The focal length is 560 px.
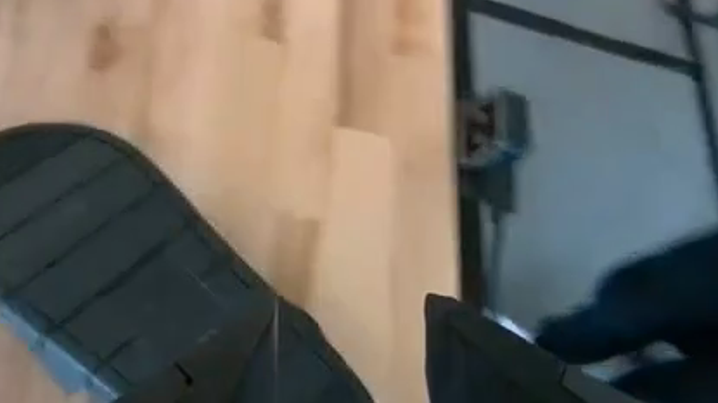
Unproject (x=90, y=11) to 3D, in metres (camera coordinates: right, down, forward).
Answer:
(-0.171, -0.121, 0.346)

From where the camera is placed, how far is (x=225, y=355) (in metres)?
0.07

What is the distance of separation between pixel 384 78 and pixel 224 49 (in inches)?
4.70

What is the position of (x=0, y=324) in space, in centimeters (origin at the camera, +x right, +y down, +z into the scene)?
(-18.7, 6.4, 27.3)

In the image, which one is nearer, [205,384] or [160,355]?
[205,384]

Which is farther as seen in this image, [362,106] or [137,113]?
[362,106]

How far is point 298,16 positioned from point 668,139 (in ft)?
5.68

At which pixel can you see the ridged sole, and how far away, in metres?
(125,282), 0.248 metres

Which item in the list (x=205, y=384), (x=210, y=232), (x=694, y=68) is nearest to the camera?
(x=205, y=384)

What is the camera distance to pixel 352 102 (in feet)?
1.32

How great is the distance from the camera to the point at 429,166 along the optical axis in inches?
16.23

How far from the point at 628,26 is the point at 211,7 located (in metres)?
1.90

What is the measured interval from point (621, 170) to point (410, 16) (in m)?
1.44

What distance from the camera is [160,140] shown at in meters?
0.34

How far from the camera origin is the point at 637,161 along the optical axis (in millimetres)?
1735

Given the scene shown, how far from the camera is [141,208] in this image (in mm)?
267

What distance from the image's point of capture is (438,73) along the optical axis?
44.3 centimetres

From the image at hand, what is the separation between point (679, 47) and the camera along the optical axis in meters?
2.00
